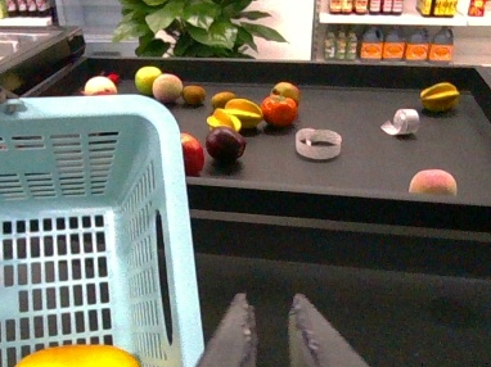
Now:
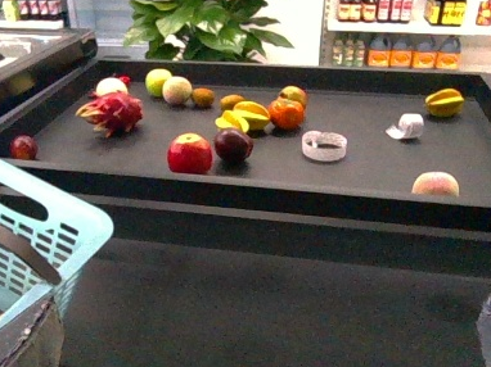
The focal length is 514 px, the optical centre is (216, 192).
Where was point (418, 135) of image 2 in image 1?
[413, 131]
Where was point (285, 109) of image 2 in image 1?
[278, 106]
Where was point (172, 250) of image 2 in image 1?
hidden
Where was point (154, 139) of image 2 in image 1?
hidden
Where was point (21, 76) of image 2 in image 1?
[7, 76]
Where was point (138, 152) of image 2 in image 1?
hidden
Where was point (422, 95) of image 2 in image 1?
[416, 89]
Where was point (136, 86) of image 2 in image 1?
[125, 84]
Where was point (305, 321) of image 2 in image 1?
hidden
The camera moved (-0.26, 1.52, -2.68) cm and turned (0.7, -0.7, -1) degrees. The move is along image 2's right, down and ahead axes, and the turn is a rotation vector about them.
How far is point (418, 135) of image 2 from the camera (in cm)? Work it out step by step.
Match in image 1: (413, 131)
Lens distortion: small
Without the rotation = (413, 131) rotated by (-0.7, 0.7, 1) degrees = (421, 141)
Disparity in y = 141 - 135 = 6 px, too small to triangulate
Depth ≈ 122.2 cm
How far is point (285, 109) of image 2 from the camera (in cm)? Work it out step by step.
Match in image 1: (278, 106)
Lens distortion: small
Without the rotation = (278, 106) rotated by (-0.7, 0.7, 1) degrees = (286, 113)
Disparity in y = 113 - 109 = 4 px, too small to triangulate
Depth ≈ 127.0 cm
